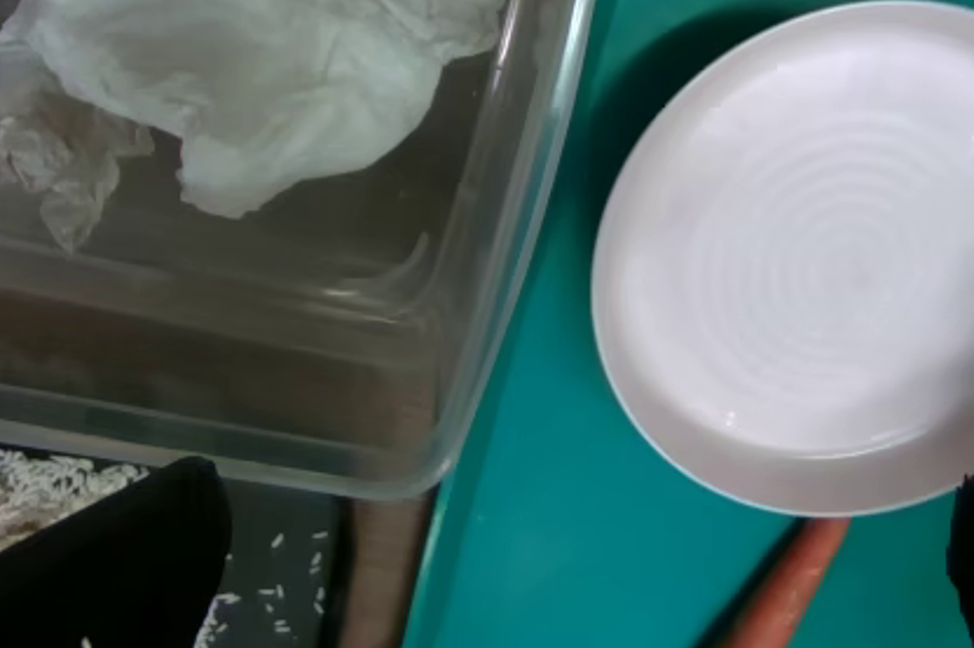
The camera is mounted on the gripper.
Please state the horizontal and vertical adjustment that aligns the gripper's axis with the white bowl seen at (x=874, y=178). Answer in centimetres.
10.4 to the right / 3.4 down
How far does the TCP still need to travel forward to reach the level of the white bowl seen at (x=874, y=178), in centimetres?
19.1
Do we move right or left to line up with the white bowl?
right
